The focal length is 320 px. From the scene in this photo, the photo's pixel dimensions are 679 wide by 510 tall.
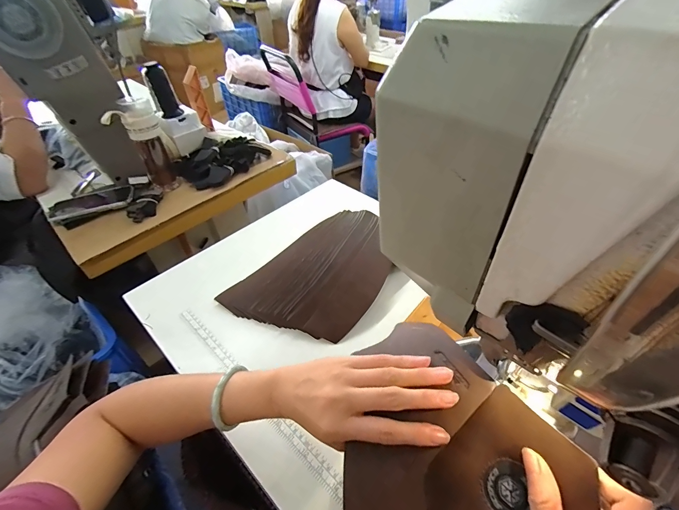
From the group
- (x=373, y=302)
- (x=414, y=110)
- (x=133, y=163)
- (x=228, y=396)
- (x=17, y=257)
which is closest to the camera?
(x=414, y=110)

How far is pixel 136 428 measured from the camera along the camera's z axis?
0.321 metres

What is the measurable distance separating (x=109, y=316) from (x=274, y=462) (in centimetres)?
72.7

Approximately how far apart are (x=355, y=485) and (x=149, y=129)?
0.739m

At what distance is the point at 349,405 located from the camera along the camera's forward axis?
245 millimetres

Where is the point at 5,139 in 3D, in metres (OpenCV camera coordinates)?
(-0.750, -0.260, 0.719)

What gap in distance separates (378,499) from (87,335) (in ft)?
2.770

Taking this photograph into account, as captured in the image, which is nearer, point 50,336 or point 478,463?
point 478,463

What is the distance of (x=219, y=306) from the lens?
54.6 centimetres

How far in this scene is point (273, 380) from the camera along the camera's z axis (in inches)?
11.80

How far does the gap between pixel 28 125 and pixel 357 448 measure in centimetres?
100.1

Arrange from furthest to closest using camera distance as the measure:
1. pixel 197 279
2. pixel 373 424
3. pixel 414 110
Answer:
pixel 197 279 → pixel 373 424 → pixel 414 110

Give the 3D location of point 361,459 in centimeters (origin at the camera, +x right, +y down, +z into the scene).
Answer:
(1.7, 15.9, 24.9)

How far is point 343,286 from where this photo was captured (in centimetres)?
50.4

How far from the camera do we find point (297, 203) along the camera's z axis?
0.738 m

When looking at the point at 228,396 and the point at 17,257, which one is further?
the point at 17,257

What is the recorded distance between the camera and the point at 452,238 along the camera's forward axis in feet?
0.480

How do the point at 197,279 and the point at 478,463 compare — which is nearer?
the point at 478,463

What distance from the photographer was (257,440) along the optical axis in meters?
0.388

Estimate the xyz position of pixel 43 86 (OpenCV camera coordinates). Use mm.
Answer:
(-551, -312, 594)

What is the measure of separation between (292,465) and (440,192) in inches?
14.95

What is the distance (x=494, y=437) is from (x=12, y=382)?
889 mm

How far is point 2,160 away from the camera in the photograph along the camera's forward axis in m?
0.726
